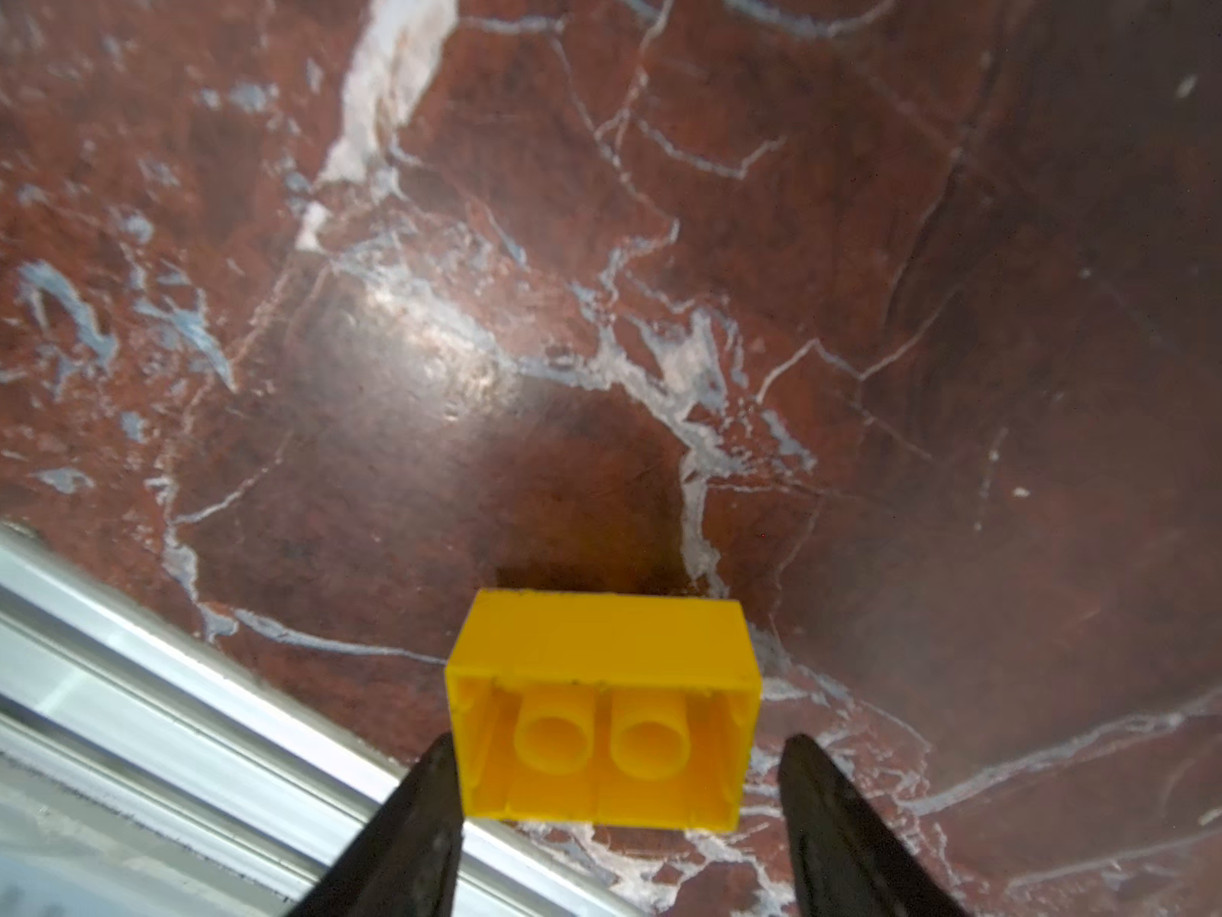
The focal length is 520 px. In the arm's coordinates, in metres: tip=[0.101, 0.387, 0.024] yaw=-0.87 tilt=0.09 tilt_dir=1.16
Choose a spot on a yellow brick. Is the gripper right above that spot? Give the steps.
Yellow brick: at (601, 643)
Going straight down, the gripper lands at: (624, 753)
Offset right in the picture ~ -0.003 m
Offset up in the picture ~ 0.022 m
Picture right, in the arm's axes = (cos(yaw), sin(yaw)) = (cos(-0.87), sin(-0.87)) = (0.645, -0.764)
Picture up, in the arm's axes = (-sin(yaw), cos(yaw)) = (0.764, 0.645)
Move = offset right * picture right + offset up * picture up = -0.003 * (0.645, -0.764) + 0.022 * (0.764, 0.645) = (0.015, 0.016) m
Target = tip + move = (0.101, 0.387) + (0.015, 0.016) = (0.116, 0.403) m
Distance to move = sqrt(0.015**2 + 0.016**2) = 0.022 m
Lined up (within 0.02 m)? 0.022 >= 0.02, so no
